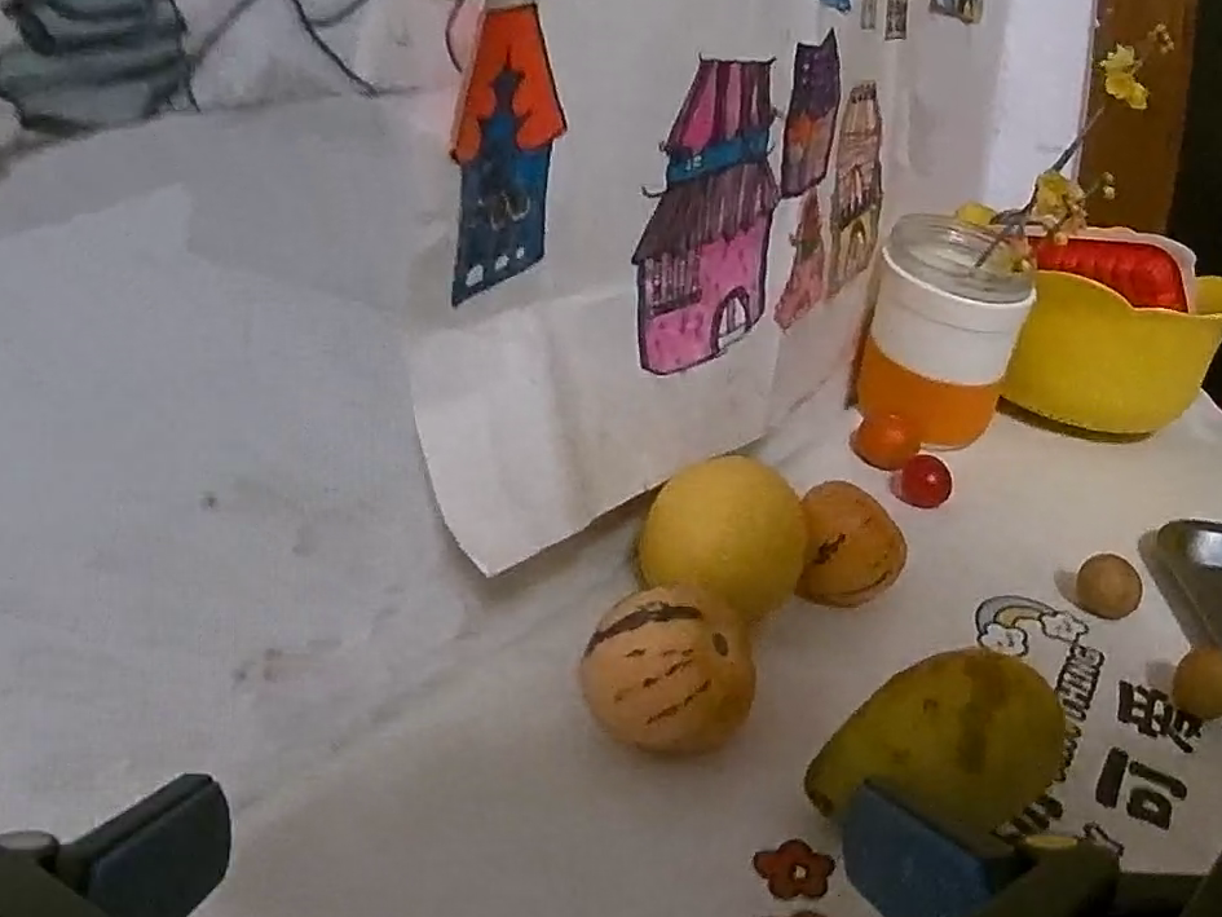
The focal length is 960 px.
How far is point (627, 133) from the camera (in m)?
0.270
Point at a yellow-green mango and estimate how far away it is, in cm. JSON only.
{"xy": [940, 728], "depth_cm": 22.7}
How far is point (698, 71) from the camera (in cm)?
27.7
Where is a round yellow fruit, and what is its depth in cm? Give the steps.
Pixel: (723, 536)
Opposite edges: (651, 506), (808, 560)
Size in the image = √((808 - 651)² + (560 - 506)²) = 166 px
Actual size ≈ 5.7 cm
Depth = focal length · actual size / size in the image = 960 · 5.7 / 166 = 33.0 cm
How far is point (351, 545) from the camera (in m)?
0.254
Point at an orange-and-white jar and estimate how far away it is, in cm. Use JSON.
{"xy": [947, 335], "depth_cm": 43.5}
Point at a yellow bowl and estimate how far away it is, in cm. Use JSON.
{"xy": [1115, 353], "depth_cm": 45.5}
